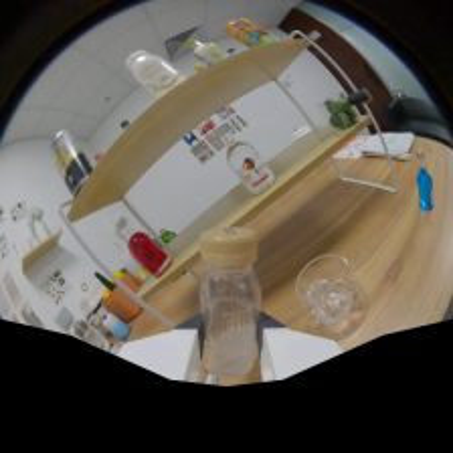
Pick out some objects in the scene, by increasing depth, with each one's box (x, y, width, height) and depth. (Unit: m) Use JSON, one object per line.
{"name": "clear glass bowl", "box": [295, 255, 73, 85], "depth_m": 0.130}
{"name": "green potted plant", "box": [324, 97, 34, 32], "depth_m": 0.170}
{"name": "wooden two-tier shelf", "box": [67, 38, 303, 263], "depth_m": 0.196}
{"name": "clear bottle with label", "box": [226, 142, 49, 52], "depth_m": 0.198}
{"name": "red bottle", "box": [113, 214, 59, 63], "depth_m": 0.222}
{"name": "blue bottle", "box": [103, 313, 26, 27], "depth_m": 0.495}
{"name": "orange container", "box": [101, 273, 43, 49], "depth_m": 0.591}

